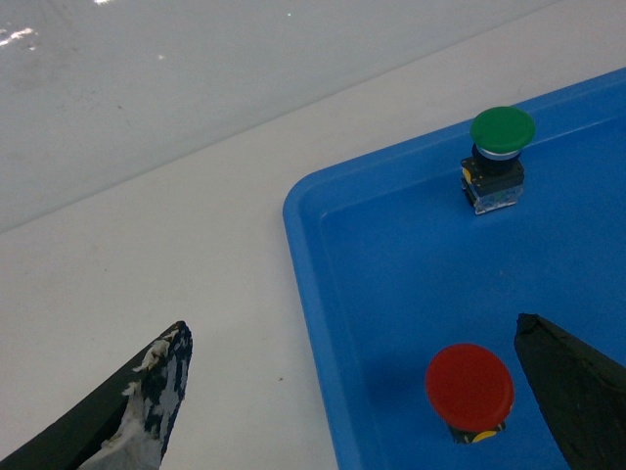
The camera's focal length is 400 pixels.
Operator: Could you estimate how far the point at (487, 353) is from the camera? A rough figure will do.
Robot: Its depth is about 18 centimeters.
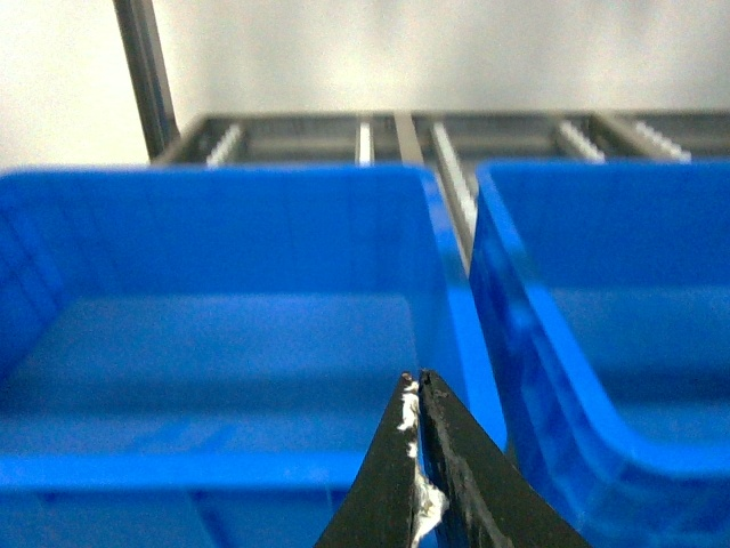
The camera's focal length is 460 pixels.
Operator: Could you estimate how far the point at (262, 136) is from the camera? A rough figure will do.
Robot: Its depth is about 101 centimeters.
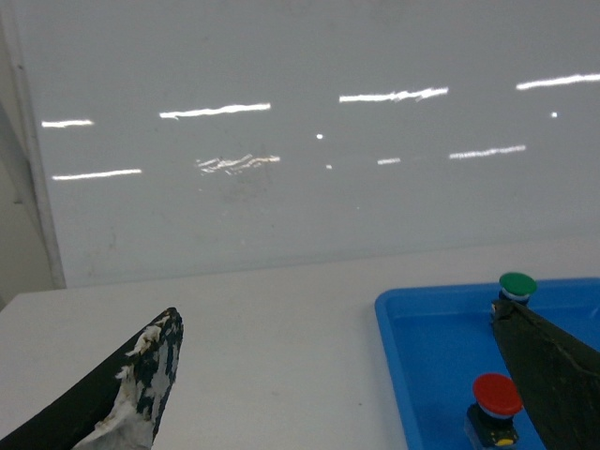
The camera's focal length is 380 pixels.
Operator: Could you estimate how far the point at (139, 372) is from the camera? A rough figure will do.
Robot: Its depth is about 8 centimeters.
